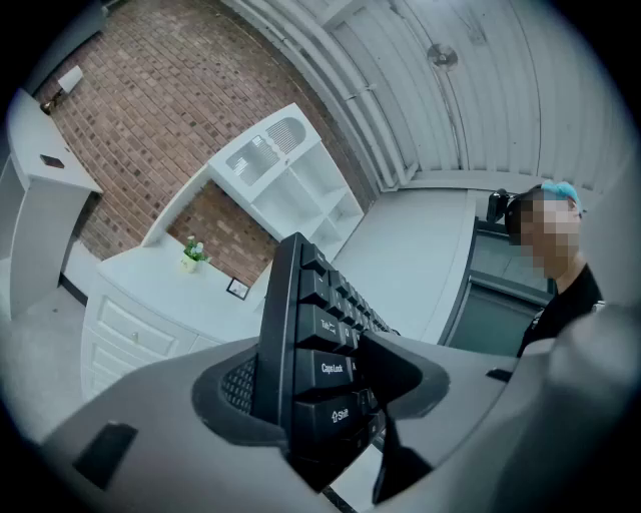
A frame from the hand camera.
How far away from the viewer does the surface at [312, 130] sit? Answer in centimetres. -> 81 centimetres
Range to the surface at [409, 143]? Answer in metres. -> 1.29 metres
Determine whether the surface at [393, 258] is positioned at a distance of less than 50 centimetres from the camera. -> No
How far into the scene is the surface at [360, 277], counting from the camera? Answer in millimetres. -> 1311 millimetres
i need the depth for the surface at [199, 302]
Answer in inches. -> 22 inches
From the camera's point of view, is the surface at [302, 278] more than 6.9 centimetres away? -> Yes
